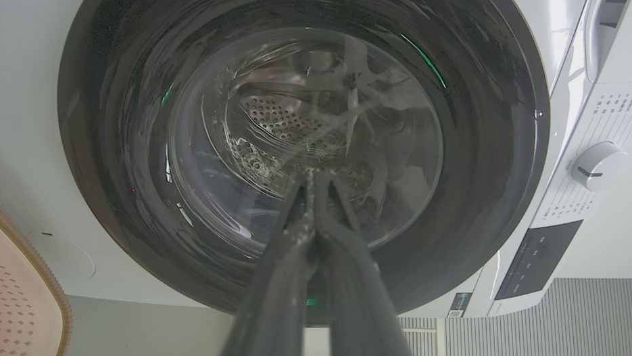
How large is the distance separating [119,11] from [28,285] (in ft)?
1.280

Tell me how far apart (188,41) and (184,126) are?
0.349ft

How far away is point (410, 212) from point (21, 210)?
0.539m

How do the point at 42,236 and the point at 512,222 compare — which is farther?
the point at 42,236

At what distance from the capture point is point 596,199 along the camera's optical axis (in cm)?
41.4

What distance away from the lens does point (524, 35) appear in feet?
0.832

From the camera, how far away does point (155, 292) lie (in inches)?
21.97

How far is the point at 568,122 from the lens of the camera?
33.9cm

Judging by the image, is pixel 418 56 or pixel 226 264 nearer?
pixel 418 56

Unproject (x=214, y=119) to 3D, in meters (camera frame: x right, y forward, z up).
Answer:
(-0.120, 0.395, 0.070)

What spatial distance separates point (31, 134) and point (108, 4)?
0.229m

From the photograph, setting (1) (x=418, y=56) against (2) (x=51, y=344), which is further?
(2) (x=51, y=344)

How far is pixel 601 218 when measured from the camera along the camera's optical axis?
18.24 inches

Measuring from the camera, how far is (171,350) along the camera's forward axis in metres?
0.998

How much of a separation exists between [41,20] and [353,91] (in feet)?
1.032

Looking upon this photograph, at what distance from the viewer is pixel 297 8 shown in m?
0.273

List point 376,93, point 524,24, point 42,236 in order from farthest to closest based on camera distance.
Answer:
point 42,236 > point 376,93 > point 524,24

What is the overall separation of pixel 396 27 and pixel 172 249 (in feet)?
1.179

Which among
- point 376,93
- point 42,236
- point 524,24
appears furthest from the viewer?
point 42,236

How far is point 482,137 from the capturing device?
317 millimetres

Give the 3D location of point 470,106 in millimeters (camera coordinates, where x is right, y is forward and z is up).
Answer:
(146, 305, 67)

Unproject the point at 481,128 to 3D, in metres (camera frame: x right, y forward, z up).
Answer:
(0.160, 0.313, 0.048)

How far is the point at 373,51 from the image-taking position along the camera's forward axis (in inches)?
11.96
